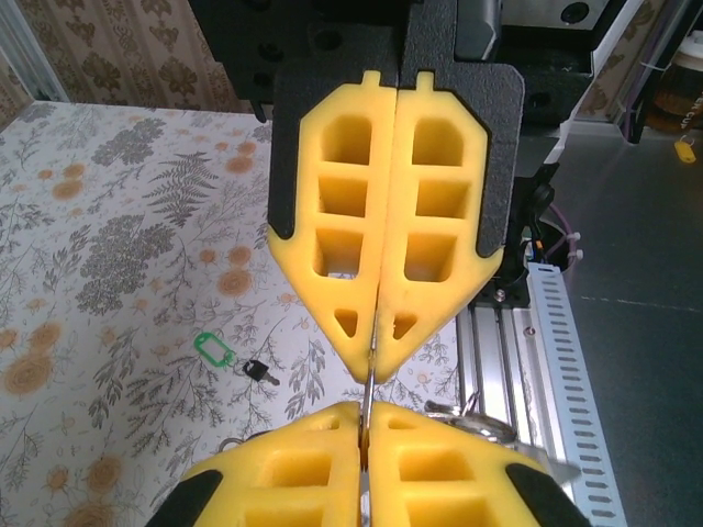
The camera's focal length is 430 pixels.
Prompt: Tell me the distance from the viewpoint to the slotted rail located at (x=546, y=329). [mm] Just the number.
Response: 468

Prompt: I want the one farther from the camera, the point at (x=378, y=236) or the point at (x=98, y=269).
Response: point at (x=98, y=269)

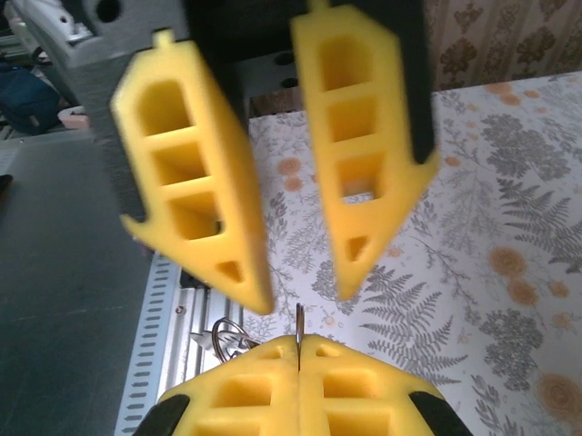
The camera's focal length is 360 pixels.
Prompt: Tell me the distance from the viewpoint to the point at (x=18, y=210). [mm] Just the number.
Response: 590

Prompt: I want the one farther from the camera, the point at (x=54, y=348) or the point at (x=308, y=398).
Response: point at (x=54, y=348)

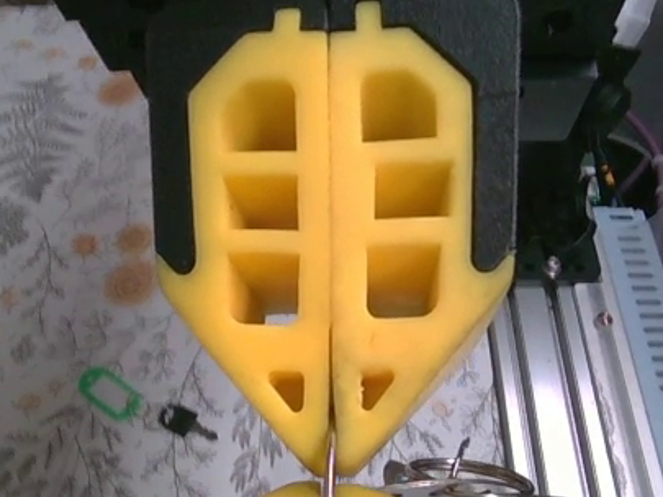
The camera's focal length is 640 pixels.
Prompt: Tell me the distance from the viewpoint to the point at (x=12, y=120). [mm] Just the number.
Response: 573

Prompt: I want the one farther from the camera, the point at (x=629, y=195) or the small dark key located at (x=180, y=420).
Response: point at (x=629, y=195)

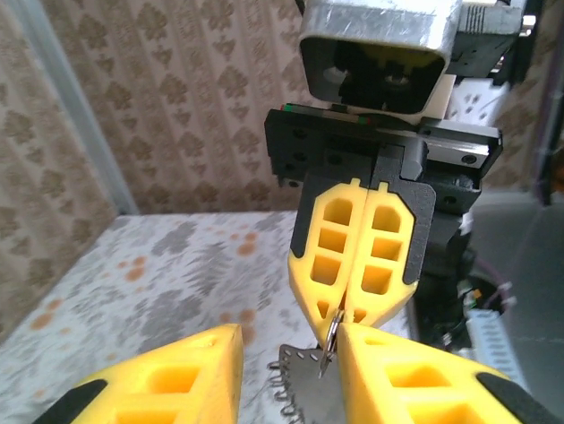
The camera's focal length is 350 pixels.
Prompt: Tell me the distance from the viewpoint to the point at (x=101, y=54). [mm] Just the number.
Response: 753

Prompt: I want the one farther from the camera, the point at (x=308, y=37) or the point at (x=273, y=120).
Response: point at (x=273, y=120)

